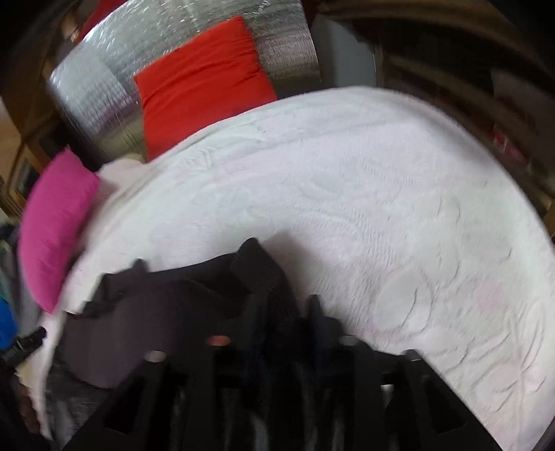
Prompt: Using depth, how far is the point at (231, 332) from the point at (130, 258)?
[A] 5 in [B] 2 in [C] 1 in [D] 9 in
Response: D

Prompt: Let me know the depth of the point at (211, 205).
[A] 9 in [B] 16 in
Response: A

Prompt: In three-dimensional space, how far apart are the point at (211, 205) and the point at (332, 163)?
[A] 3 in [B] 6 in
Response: B

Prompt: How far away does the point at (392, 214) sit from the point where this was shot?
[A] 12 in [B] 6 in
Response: B

